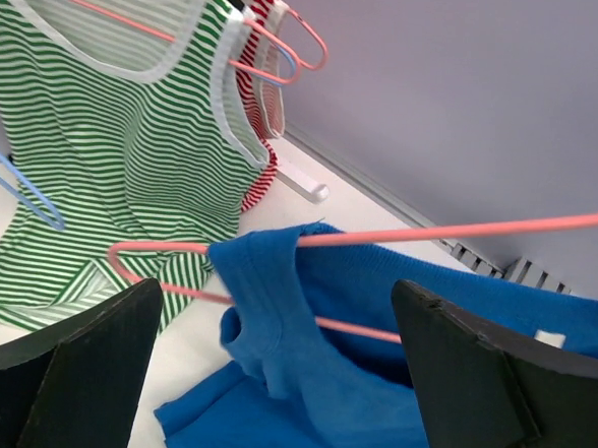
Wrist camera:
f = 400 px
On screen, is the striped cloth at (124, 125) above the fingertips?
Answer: Yes.
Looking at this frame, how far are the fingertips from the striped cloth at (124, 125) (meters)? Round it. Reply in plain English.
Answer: The striped cloth at (124, 125) is located 0.43 m from the end effector's fingertips.
